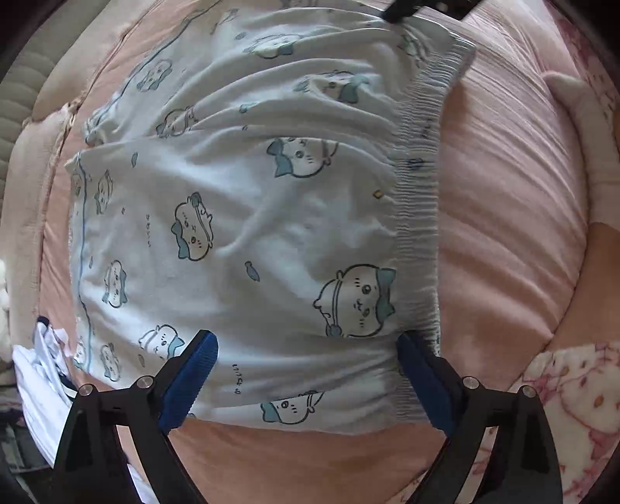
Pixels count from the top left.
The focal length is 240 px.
Which one is farther, camera-wise: the spot at (107, 318) or the pink bedsheet at pixel (504, 216)? Use a full sentence.
As for the spot at (107, 318) and the pink bedsheet at pixel (504, 216), the farther away is the spot at (107, 318).
What's the distance to the pale blue shorts at pixel (240, 216) from the camera position? A rough figure will do. Use a full sentence.
The pale blue shorts at pixel (240, 216) are at a depth of 11cm.
Quick one: depth of the spot at (349, 105)? A rough figure will do. Use a full sentence.
The spot at (349, 105) sits 9cm from the camera.
How far into the scene is the spot at (289, 259), counting from the camera? A rough figure will do. Use a full sentence.
Looking through the camera, the spot at (289, 259) is about 10cm away.
Estimate the camera's range to the spot at (363, 300). A rough figure will do. Use a full sentence.
The camera's distance to the spot at (363, 300) comes out to 10cm.
